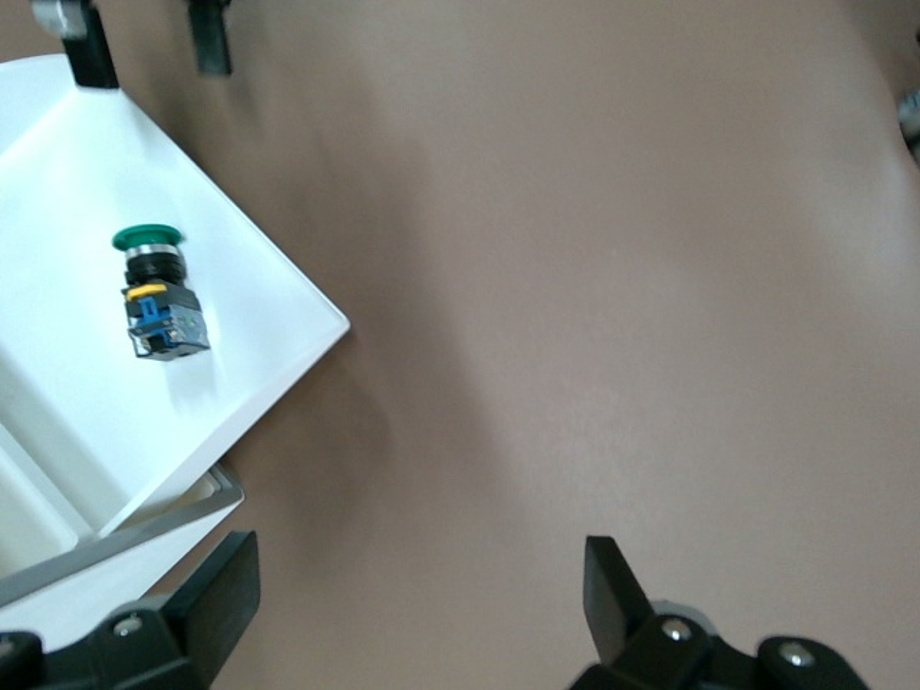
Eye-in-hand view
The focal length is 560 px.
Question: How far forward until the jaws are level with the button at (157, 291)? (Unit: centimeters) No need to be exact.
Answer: Around 17 centimeters forward.

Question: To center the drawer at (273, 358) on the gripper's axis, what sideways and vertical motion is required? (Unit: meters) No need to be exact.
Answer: In the gripper's own frame, pointing the fingers straight at the drawer at (273, 358) calls for a shift of 0.11 meters to the left and 0.03 meters up.

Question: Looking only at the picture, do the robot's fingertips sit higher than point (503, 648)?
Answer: Yes.

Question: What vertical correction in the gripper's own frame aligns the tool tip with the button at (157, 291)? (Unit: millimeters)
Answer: The TCP, moving up or down in the gripper's frame to center on the button at (157, 291), needs to go 74 millimeters up.

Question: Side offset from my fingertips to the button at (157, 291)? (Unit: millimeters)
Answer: I'd say 165 millimeters to the left.

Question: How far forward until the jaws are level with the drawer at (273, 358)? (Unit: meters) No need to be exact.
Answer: The drawer at (273, 358) is 0.19 meters ahead.

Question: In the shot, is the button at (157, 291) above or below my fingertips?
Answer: In the shot, the button at (157, 291) is above the fingertips.

